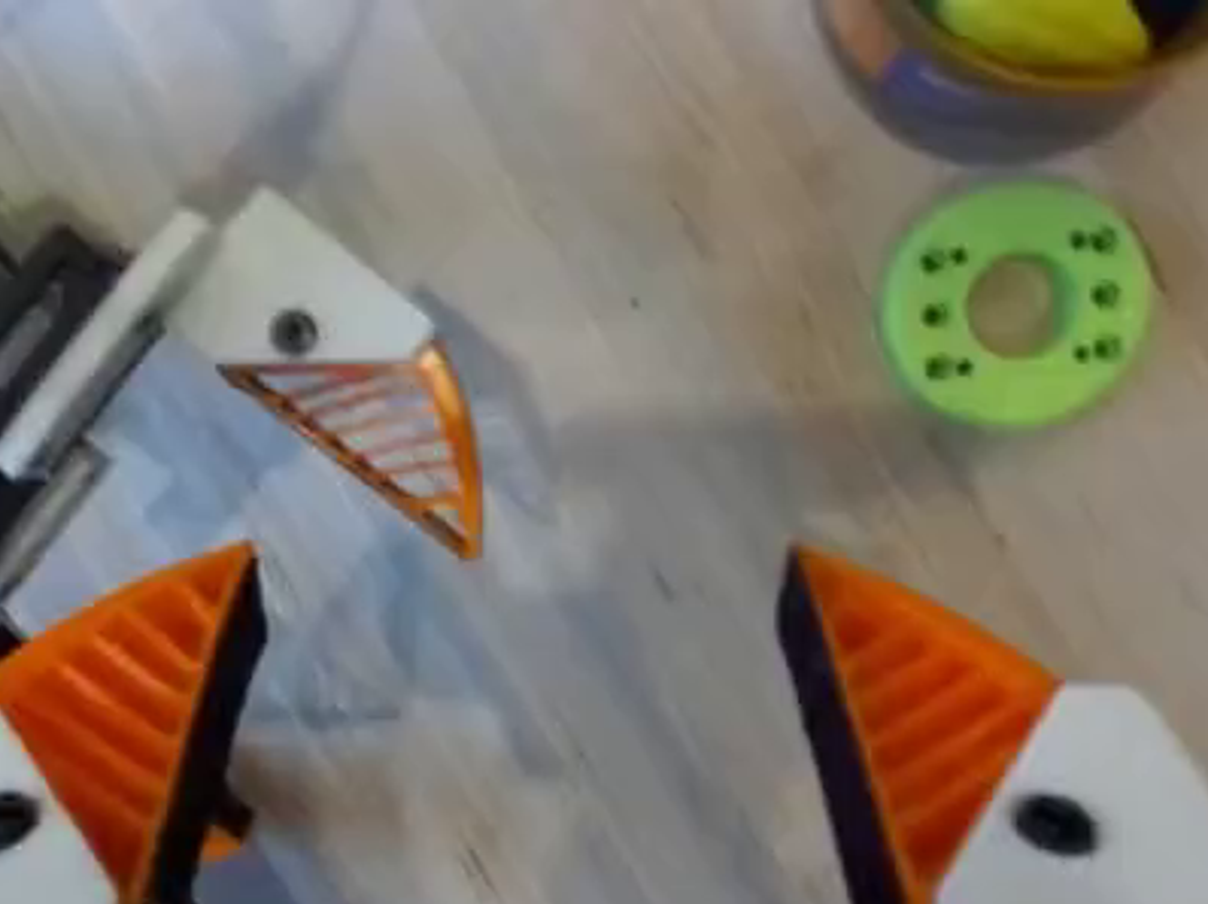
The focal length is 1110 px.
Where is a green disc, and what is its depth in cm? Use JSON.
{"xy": [1039, 222], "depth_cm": 38.5}
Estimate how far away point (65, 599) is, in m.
0.458
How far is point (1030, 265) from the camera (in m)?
0.400
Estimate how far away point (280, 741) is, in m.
0.457
